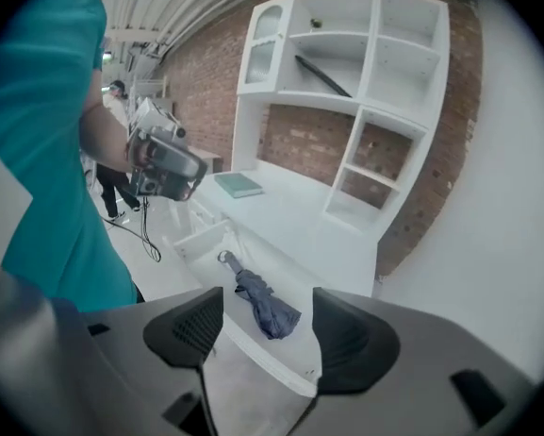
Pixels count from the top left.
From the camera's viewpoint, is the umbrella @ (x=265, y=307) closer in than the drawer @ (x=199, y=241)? Yes
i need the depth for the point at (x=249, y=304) Looks like 38.9cm.
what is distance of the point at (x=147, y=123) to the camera Approximately 15.3cm.
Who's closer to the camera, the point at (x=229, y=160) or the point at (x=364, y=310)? The point at (x=364, y=310) is closest.
